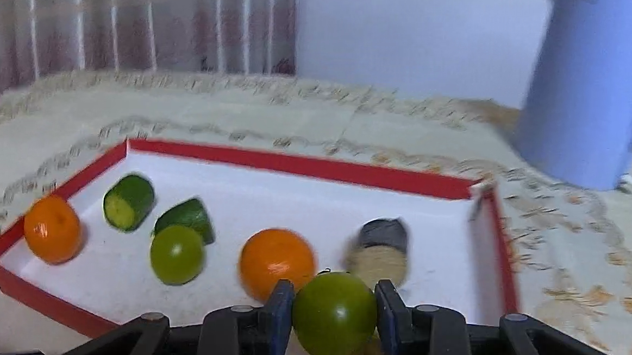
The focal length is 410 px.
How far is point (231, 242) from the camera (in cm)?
27.2
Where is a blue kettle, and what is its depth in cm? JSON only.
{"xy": [580, 131], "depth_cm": 36.8}
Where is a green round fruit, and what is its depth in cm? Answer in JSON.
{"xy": [336, 307], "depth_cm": 12.7}
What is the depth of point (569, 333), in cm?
21.1
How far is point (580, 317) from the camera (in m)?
0.221
